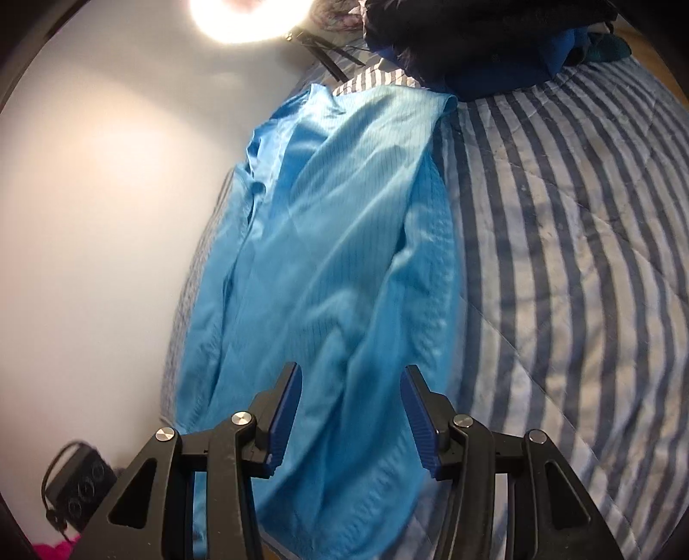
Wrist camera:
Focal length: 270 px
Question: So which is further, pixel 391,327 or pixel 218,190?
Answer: pixel 218,190

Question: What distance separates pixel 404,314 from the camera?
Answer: 15.1 centimetres

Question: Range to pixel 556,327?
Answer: 10.5 centimetres

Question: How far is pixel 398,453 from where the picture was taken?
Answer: 12.8 centimetres

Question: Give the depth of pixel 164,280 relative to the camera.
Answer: 57.6 centimetres

